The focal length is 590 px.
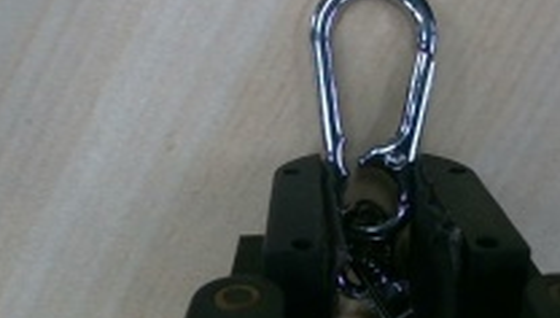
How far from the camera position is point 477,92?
0.107m

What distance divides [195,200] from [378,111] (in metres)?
0.039

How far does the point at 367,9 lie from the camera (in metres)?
0.106

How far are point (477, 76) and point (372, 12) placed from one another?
2.3 centimetres

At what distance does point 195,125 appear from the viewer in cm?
11.2

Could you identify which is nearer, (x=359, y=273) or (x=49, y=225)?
(x=359, y=273)

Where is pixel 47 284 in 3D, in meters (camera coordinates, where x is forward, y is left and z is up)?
(0.120, 0.046, -0.025)

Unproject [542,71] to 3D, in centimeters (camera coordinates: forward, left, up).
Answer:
(10.5, -4.9, 1.6)

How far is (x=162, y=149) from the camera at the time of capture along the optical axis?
113mm

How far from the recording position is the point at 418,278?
85 millimetres

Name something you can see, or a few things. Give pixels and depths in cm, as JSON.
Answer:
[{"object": "carabiner", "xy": [372, 68], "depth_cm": 10.7}]

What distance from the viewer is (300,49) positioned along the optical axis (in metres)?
0.108

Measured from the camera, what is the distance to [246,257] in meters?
0.083

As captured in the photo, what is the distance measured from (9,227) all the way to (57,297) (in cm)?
1.7

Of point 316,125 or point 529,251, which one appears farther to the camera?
point 316,125

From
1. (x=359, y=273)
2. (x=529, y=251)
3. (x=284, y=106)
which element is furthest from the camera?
(x=284, y=106)

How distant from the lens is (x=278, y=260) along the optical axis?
7.0cm
